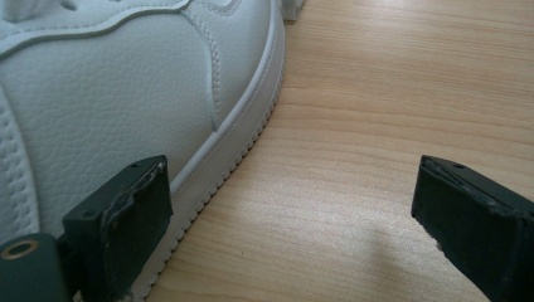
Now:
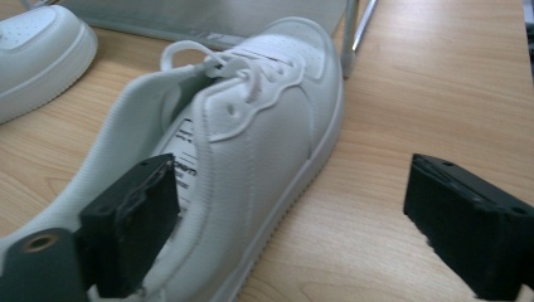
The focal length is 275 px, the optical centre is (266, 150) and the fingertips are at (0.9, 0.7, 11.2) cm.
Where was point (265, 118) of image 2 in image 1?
[71, 54]
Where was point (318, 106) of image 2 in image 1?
[221, 45]
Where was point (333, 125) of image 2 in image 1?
[258, 78]
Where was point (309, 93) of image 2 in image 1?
[202, 26]
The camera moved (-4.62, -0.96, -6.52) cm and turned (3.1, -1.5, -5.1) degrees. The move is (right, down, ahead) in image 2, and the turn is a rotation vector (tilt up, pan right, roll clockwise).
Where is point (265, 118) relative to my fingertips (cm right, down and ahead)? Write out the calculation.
In image 1: (71, 54)
Lens distortion: small
Without the rotation = (71, 54) rotated by (-3.1, 1.5, 5.1) degrees = (93, 56)
Shift in x = 93 − 265 = -172 px
Pixels from centre = 93 − 266 = -173 px
Depth = (focal length × move right − pixels from centre × move ahead) / shift = (275 × (-4.62) − (-173) × (-6.52)) / (-172) = (-1270.5 − 1127.96) / (-172) = -2398.46 / (-172) = 13.9 cm
Right of the camera = (x − centre x) × depth / focal length = (265 − 266) × 13.9 / 275 = -0.1 cm
Down from the camera = (y − centre y) × depth / focal length = (118 − 150) × 13.9 / 275 = -1.6 cm
From the fingertips = (right, down, depth) − fingertips = (-0.1, -1.6, 13.9) − (0.9, 0.7, 11.2) = (-1.0, -2.3, 2.7) cm
Between the fingers? no
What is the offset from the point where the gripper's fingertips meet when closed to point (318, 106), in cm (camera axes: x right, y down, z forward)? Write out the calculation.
In image 1: (221, 45)
Lens distortion: small
Without the rotation = (221, 45) rotated by (-3.1, 1.5, 5.1) degrees = (238, 59)
Shift in x = 238 − 318 = -80 px
Pixels from centre = 238 − 266 = -28 px
Depth = (focal length × move right − pixels from centre × move ahead) / shift = (275 × (-4.62) − (-28) × (-6.52)) / (-80) = (-1270.5 − 182.56) / (-80) = -1453.06 / (-80) = 18.2 cm
Right of the camera = (x − centre x) × depth / focal length = (318 − 266) × 18.2 / 275 = 3.4 cm
Down from the camera = (y − centre y) × depth / focal length = (106 − 150) × 18.2 / 275 = -2.9 cm
From the fingertips = (right, down, depth) − fingertips = (3.4, -2.9, 18.2) − (0.9, 0.7, 11.2) = (2.5, -3.6, 7.0) cm
Between the fingers? no
